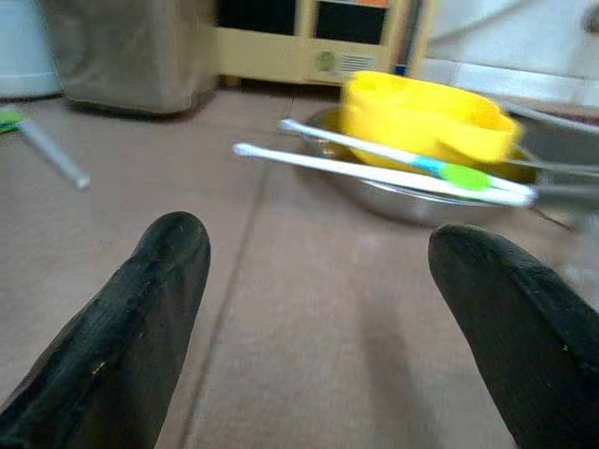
Question: Which sits further from the lens, the point at x=198, y=79 or the point at x=460, y=187?
Answer: point at x=198, y=79

Question: Compared with the point at x=200, y=179, is the point at x=372, y=386 closer to the camera? Yes or no?
Answer: Yes.

Question: Any idea how far the point at x=198, y=79 is from the point at x=372, y=386? (Unit: cm) Number only.
Answer: 28.2

Question: Depth of the point at x=65, y=336 from the viewer? (Unit: cm) Number only.
Answer: 5.9

Question: What's the distance from my viewpoint to the point at x=343, y=123? (Unit: cm) Number only.
Answer: 25.0

Question: Estimate depth: the point at x=20, y=35. (Unit: cm) Number only.
Answer: 28.6

Question: For the log: distance between the point at x=460, y=187 and the point at x=343, y=123? (Unit: cm) Number only.
Answer: 9.1

